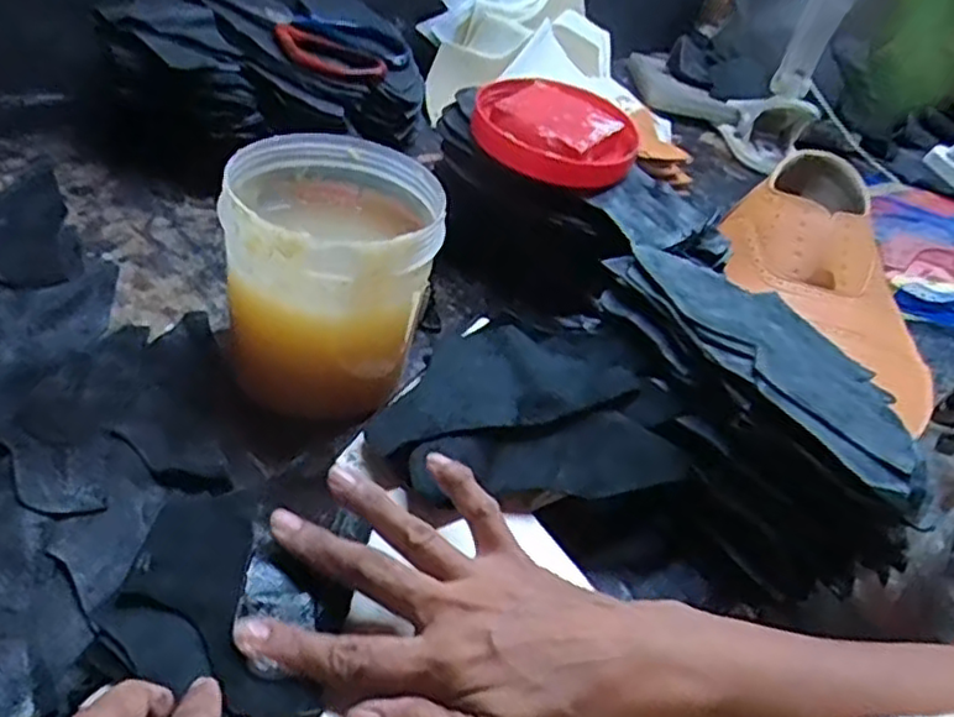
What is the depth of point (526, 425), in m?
0.424
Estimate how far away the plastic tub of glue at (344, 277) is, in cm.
45.7
